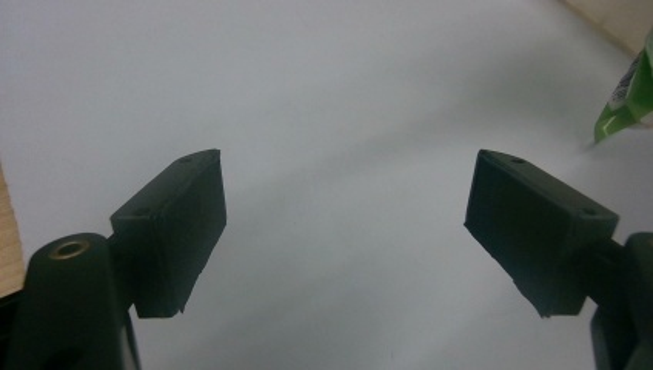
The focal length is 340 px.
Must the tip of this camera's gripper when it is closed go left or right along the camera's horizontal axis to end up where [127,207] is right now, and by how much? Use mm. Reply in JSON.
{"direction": "left", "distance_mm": 49}

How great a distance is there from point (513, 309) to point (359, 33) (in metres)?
0.230

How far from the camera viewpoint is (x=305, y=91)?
0.233 meters

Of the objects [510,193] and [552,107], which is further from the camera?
[552,107]

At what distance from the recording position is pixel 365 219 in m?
0.187

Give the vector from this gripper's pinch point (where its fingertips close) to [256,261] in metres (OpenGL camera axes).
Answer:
(-0.040, -0.042, -0.058)

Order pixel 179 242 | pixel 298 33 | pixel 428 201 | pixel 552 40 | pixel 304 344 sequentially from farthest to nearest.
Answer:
pixel 552 40
pixel 298 33
pixel 428 201
pixel 304 344
pixel 179 242

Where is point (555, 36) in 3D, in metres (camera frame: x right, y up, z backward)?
(0.225, 0.147, -0.326)

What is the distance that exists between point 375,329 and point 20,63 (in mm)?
262

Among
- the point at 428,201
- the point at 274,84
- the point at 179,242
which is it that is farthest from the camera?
the point at 274,84

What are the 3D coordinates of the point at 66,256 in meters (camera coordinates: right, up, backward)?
(-0.051, -0.014, -0.065)

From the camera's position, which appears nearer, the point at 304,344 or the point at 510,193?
the point at 510,193

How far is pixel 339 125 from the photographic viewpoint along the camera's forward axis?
0.221m

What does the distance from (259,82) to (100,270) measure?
7.48 inches

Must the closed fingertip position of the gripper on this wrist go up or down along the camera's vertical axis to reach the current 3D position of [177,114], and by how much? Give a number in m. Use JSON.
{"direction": "up", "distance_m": 0.039}

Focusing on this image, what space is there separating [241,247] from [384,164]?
10.0 centimetres

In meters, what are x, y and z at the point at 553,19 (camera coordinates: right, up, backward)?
(0.234, 0.171, -0.342)

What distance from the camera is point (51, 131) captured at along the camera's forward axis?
0.186 meters

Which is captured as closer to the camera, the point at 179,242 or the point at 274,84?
the point at 179,242

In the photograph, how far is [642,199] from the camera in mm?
228

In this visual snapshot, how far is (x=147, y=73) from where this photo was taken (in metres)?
0.219

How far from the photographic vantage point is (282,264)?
0.548 feet

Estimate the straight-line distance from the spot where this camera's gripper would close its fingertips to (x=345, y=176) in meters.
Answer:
0.093

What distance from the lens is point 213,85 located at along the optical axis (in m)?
0.223

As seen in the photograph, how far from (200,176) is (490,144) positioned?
0.210 m

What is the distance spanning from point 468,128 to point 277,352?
0.192 metres

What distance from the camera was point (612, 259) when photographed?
0.215 ft
